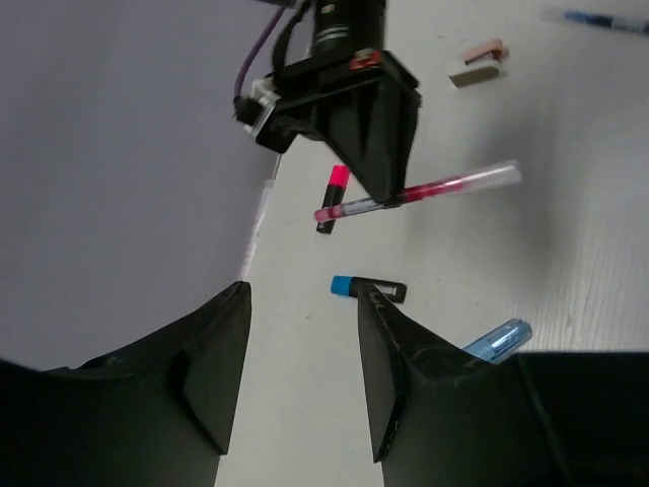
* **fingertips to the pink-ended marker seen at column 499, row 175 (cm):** 13.9
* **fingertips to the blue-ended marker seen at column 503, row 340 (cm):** 29.7
